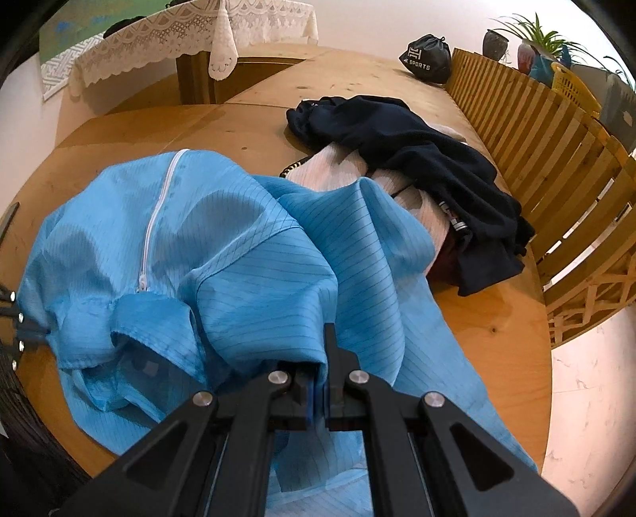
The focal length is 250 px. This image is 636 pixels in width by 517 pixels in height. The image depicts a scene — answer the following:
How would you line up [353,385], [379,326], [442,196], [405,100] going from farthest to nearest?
[405,100] → [442,196] → [379,326] → [353,385]

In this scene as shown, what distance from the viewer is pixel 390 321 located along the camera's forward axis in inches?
4.51

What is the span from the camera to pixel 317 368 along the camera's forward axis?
8.6cm

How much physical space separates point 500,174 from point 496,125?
0.168 m

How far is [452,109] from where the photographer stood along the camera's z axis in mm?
688

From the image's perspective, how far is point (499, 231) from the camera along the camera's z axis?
0.240 metres

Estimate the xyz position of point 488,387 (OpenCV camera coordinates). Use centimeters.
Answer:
(19.7, 14.4, 20.9)

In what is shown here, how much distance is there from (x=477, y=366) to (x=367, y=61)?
4.716ft

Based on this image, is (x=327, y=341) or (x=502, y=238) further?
(x=502, y=238)

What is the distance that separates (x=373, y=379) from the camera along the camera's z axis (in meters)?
0.075

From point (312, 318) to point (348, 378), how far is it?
0.027 metres

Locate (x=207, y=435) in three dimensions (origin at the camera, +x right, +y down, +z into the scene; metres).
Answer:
(-0.032, 0.048, 0.051)

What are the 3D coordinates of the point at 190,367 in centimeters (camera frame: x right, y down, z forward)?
(-6.2, 4.9, 9.7)

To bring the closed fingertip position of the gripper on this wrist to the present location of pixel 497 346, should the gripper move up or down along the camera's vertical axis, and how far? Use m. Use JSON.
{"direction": "down", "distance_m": 0.068}

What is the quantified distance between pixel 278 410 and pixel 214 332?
5.0cm

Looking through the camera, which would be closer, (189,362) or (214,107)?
(189,362)

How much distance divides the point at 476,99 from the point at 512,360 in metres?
0.820

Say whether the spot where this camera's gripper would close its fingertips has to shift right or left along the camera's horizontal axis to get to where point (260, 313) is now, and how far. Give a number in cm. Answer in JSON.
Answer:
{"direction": "left", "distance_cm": 2.6}

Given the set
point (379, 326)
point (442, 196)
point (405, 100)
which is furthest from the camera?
point (405, 100)

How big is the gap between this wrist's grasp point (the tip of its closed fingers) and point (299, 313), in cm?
4.2

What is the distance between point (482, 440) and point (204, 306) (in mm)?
121

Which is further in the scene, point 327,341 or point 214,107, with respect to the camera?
point 214,107

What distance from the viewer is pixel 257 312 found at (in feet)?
0.328

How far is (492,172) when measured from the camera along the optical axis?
0.255m

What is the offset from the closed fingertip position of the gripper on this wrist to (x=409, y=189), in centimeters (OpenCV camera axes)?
(9.7, -12.0, 11.9)

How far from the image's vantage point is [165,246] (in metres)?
0.140

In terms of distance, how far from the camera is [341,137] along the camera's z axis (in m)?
0.302
